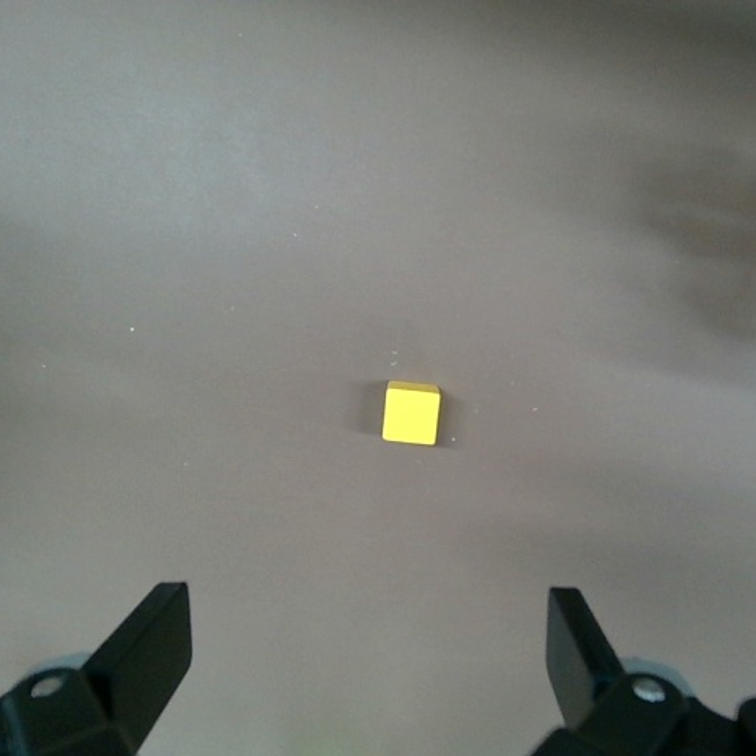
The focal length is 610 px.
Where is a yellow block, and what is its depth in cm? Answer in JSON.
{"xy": [413, 402], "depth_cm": 56.8}
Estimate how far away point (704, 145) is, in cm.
57.2
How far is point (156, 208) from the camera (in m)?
0.600
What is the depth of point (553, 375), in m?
0.611
